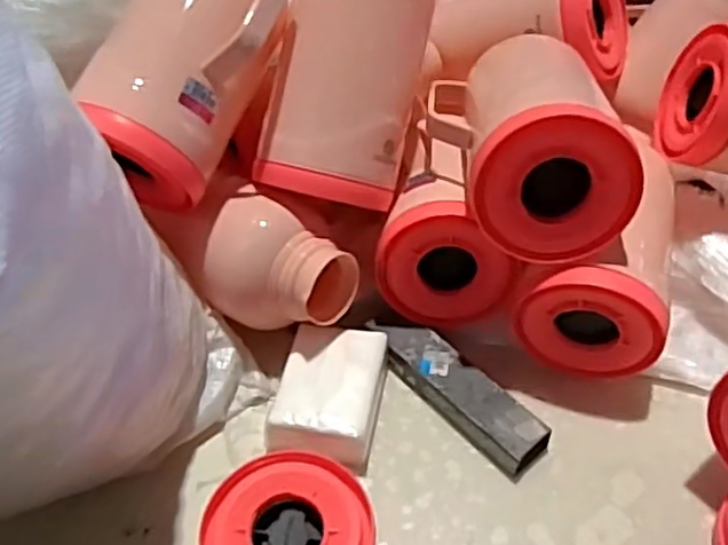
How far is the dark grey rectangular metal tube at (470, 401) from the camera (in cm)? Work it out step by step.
Edge pixels: (369, 322), (530, 465)
Actual size ≈ 19.8 cm
Apparent size = √((530 - 369)² + (465 - 322)²) = 215 px
Focal length ≈ 730 px
Depth = focal length × actual size / apparent size = 730 × 19.8 / 215 = 67.2 cm
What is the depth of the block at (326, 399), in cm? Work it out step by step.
Edge pixels: (380, 331), (350, 469)
Actual size ≈ 12.5 cm
Apparent size = √((380 - 350)² + (469 - 331)²) = 141 px
Depth = focal length × actual size / apparent size = 730 × 12.5 / 141 = 64.7 cm
